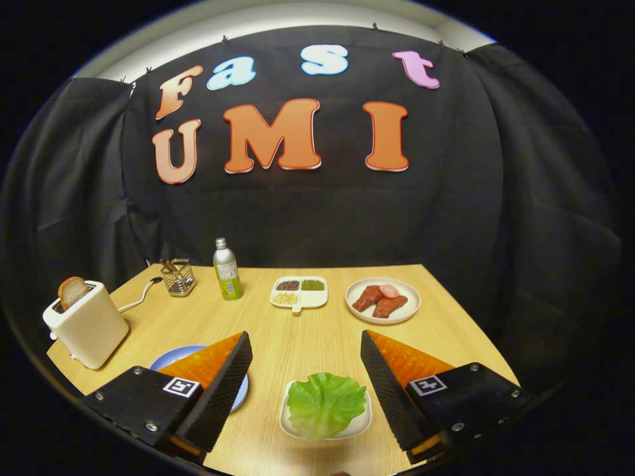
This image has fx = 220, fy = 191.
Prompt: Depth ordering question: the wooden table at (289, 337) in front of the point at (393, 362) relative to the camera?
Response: nope

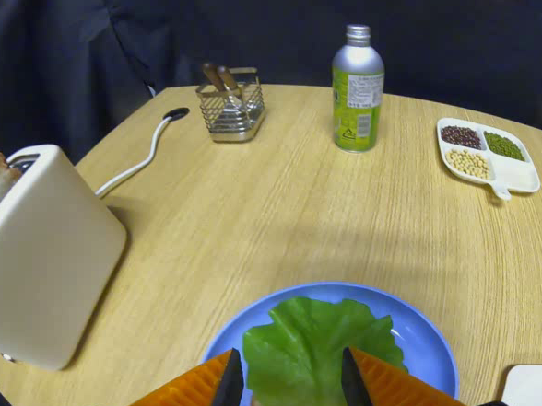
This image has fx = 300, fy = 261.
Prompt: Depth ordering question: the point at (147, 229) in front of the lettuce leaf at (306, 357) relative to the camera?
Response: nope

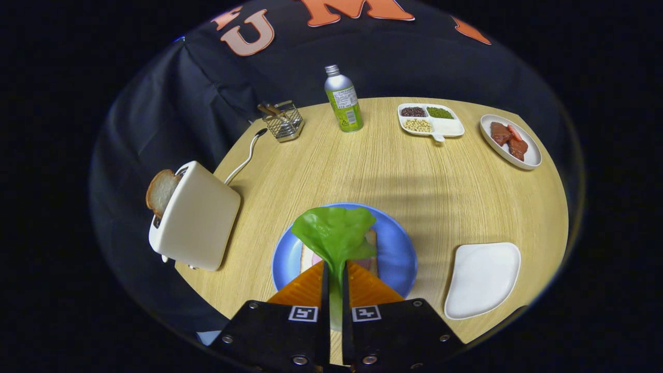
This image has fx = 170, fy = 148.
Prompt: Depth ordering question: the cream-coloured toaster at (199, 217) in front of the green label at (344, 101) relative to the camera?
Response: yep

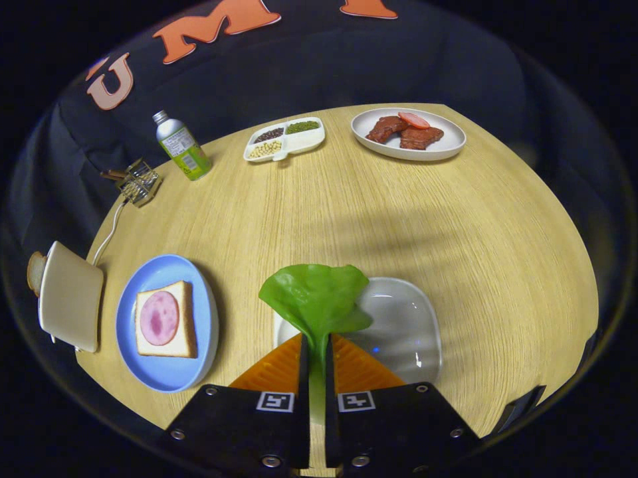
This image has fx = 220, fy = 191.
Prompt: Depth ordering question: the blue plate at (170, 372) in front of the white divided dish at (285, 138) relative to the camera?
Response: yep

